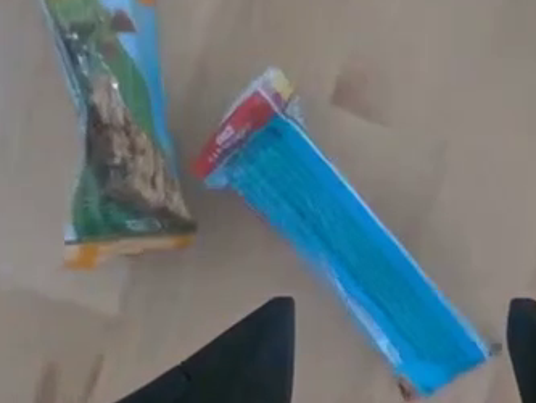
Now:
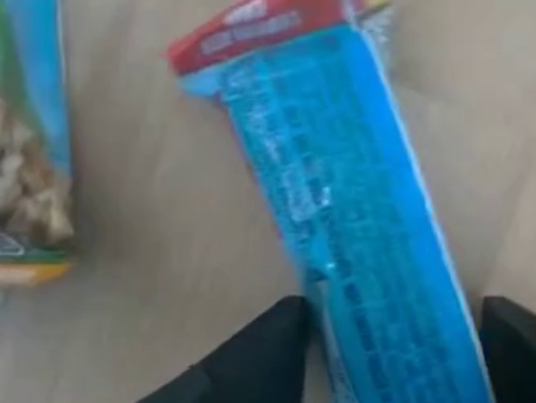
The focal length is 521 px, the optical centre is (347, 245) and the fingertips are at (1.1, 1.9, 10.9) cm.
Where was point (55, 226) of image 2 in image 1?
[183, 214]
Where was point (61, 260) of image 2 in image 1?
[187, 233]
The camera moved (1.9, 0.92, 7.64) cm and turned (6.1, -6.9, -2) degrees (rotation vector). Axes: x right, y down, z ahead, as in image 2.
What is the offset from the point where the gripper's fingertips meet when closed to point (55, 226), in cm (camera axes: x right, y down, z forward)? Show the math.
In image 1: (183, 214)
Lens distortion: small
Corrected for the turn = (183, 214) rotated by (-6.1, 6.9, 2) degrees = (250, 265)
Shift in x = 250 - 55 = 195 px
Pixels from centre = 250 - 347 = -97 px
Depth = (focal length × move right - pixels from centre × move ahead) / shift = (521 × 1.9 - (-97) × 7.64) / 195 = (989.9 - (-741.08)) / 195 = 1730.98 / 195 = 8.9 cm
Right of the camera = (x - centre x) × depth / focal length = (55 - 347) × 8.9 / 521 = -5.0 cm
Down from the camera = (y - centre y) × depth / focal length = (226 - 245) × 8.9 / 521 = -0.3 cm
From the fingertips = (right, down, depth) - fingertips = (-5.0, -0.3, 8.9) - (1.1, 1.9, 10.9) = (-6.1, -2.2, -2.0) cm
If I closed now, would that point be between the fingertips? no
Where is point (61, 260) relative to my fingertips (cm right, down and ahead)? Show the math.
In image 1: (187, 233)
Lens distortion: small
Corrected for the turn = (187, 233) rotated by (-6.1, 6.9, 2) degrees = (253, 284)
Shift in x = 253 - 61 = 192 px
Pixels from centre = 253 - 347 = -94 px
Depth = (focal length × move right - pixels from centre × move ahead) / shift = (521 × 1.9 - (-94) × 7.64) / 192 = (989.9 - (-718.16)) / 192 = 1708.06 / 192 = 8.9 cm
Right of the camera = (x - centre x) × depth / focal length = (61 - 347) × 8.9 / 521 = -4.9 cm
Down from the camera = (y - centre y) × depth / focal length = (260 - 245) × 8.9 / 521 = 0.3 cm
From the fingertips = (right, down, depth) - fingertips = (-4.9, 0.3, 8.9) - (1.1, 1.9, 10.9) = (-6.0, -1.6, -2.0) cm
If I closed now, would that point be between the fingertips? no
